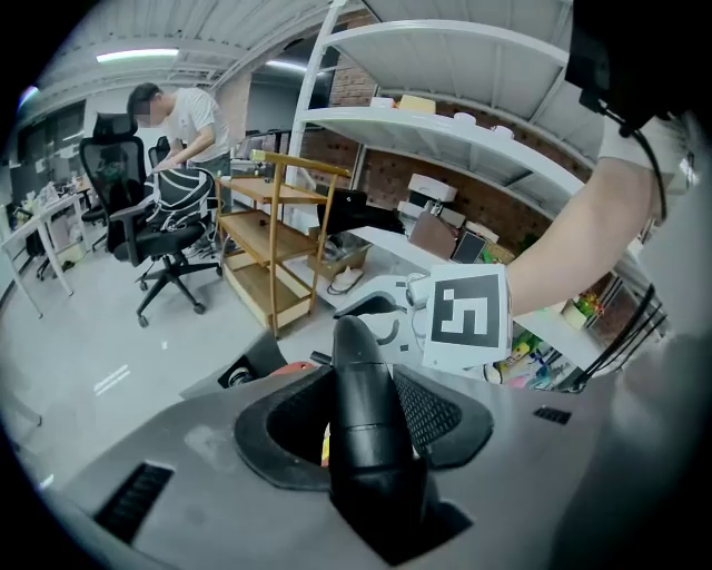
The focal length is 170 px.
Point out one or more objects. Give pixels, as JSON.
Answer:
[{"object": "person", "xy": [184, 117]}]

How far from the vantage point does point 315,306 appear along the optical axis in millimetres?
1037

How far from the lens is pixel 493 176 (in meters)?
0.603

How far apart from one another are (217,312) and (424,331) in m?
1.094

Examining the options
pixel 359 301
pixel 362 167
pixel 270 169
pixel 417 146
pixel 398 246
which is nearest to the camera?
pixel 359 301

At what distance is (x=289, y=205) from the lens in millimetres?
785

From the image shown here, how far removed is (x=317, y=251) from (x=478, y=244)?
2.081 ft

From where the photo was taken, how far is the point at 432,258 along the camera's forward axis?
54.5 centimetres

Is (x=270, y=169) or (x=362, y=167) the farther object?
(x=270, y=169)

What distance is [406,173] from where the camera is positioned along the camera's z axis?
39.27 inches

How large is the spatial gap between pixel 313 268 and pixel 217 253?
35.69 inches

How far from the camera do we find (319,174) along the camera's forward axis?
1351 mm

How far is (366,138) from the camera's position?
0.826m

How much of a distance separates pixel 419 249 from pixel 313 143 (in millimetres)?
1509

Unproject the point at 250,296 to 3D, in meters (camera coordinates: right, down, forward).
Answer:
(-0.541, 0.064, 0.747)

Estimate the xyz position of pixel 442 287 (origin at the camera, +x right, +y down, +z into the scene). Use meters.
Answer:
(0.069, 0.003, 0.134)

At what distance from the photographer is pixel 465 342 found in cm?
10.9

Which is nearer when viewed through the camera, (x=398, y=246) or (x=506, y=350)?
(x=506, y=350)
